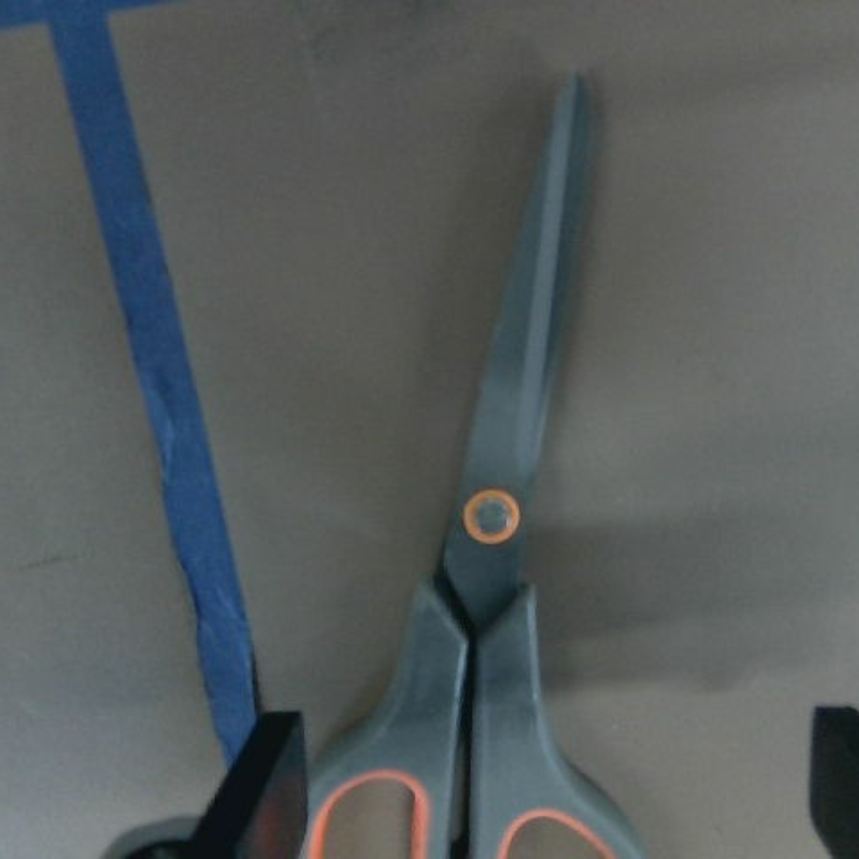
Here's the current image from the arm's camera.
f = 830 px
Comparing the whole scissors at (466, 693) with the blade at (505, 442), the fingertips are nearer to the whole scissors.
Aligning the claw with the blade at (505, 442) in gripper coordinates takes 0.9 cm left and 5.5 cm up.
